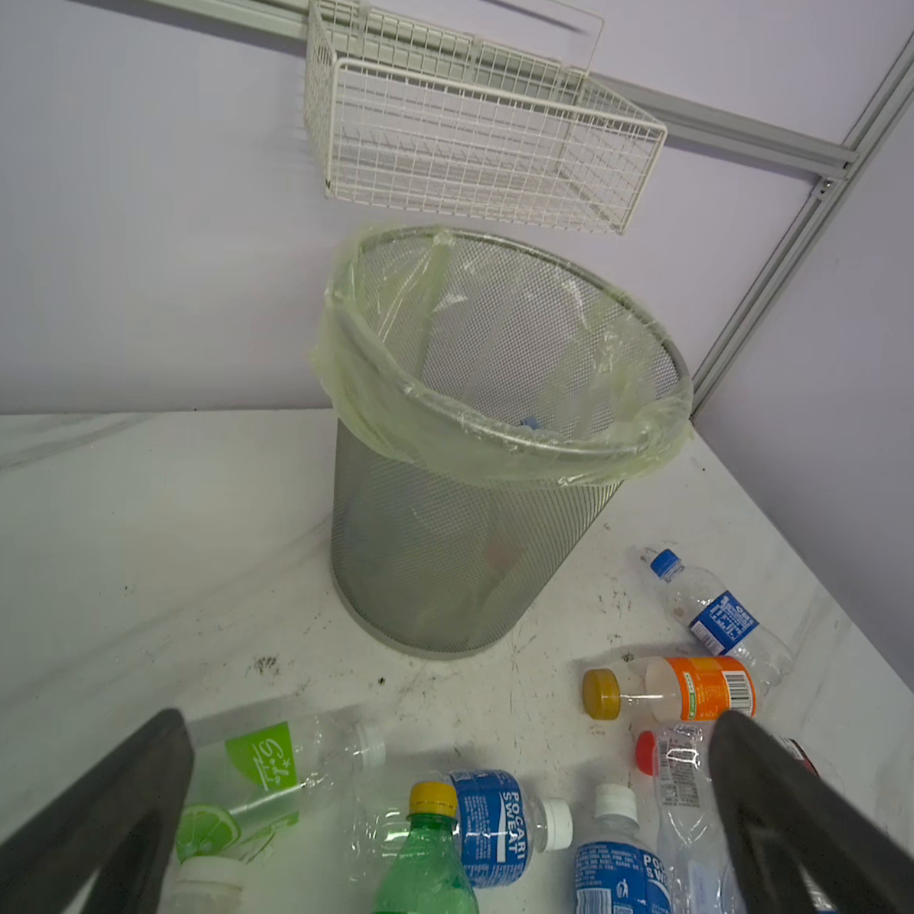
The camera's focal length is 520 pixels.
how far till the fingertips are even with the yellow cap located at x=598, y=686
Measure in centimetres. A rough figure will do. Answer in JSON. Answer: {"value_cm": 26}
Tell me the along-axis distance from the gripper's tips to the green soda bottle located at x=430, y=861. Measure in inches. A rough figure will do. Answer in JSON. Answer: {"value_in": 4}
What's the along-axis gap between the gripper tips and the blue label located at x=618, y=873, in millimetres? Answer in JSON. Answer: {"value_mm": 126}
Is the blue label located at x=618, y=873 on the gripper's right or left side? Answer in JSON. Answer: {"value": "right"}
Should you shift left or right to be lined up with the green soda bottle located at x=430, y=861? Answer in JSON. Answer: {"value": "left"}
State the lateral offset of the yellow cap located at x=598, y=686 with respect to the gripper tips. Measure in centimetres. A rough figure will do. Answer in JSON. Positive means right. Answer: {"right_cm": 13}
